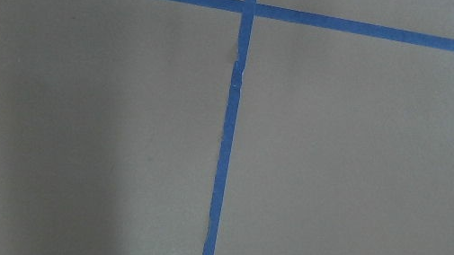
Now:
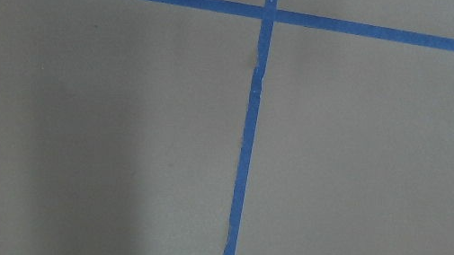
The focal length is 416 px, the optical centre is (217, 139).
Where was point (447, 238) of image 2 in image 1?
[423, 231]
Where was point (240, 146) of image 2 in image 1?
[220, 141]
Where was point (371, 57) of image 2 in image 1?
[350, 52]
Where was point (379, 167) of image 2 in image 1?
[358, 161]
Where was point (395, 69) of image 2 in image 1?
[373, 64]
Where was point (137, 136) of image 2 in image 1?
[116, 130]
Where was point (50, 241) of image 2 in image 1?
[27, 236]
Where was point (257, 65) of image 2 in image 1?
[237, 59]
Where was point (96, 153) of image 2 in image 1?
[74, 147]
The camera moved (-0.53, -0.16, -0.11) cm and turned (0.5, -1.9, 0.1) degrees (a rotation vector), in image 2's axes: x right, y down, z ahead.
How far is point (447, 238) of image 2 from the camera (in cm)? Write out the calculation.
In image 1: (423, 231)
Lens distortion: small
Without the rotation = (423, 231) rotated by (-0.5, 1.9, -0.1) degrees = (441, 236)
Shift in x = 441 - 447 = -6 px, too small to triangulate
Estimated depth ≈ 37.8 cm
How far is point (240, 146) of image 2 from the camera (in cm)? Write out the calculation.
In image 1: (220, 141)
Lens distortion: small
Without the rotation = (220, 141) rotated by (-0.5, 1.9, -0.1) degrees = (234, 145)
Shift in x = 234 - 240 = -6 px, too small to triangulate
Estimated depth ≈ 36.0 cm
